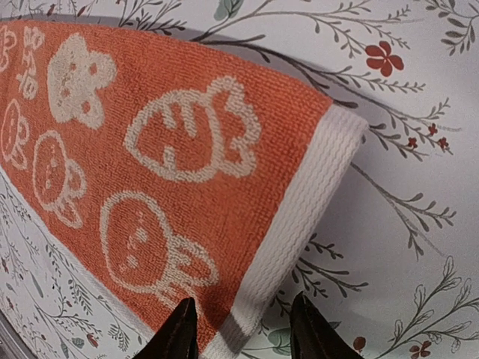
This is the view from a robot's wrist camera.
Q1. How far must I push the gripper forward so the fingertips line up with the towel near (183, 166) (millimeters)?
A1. 24

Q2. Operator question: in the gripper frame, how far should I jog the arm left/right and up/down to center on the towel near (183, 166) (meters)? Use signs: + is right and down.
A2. (-0.022, -0.051)

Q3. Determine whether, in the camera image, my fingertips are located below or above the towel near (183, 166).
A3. below

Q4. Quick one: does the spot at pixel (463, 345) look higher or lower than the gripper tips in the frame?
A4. lower

